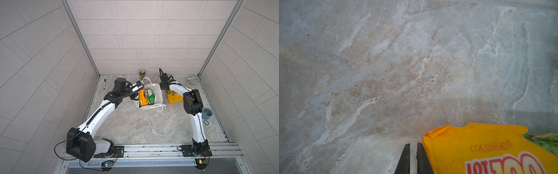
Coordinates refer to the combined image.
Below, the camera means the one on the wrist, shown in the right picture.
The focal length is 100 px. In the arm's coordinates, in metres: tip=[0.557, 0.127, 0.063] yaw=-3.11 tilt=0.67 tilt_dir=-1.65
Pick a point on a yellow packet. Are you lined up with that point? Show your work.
Yellow packet: pixel (475, 147)
Going straight down, the gripper lands at: (409, 139)
Error right in the picture ≈ 0.060 m
Error up in the picture ≈ 0.001 m
Picture right, in the arm's axes = (cos(yaw), sin(yaw)) = (cos(-3.11), sin(-3.11)) = (-1.000, -0.032)
Picture up, in the arm's axes = (-sin(yaw), cos(yaw)) = (0.032, -1.000)
Move = error right × picture right + error up × picture up = 0.060 × (-1.000, -0.032) + 0.001 × (0.032, -1.000) = (-0.060, -0.003) m
Target = tip + move = (0.557, 0.127) + (-0.060, -0.003) = (0.497, 0.124) m
Distance to move = √((-0.060)² + (-0.003)²) = 0.060 m
Lined up (within 0.02 m)? 0.060 ≥ 0.02, so no
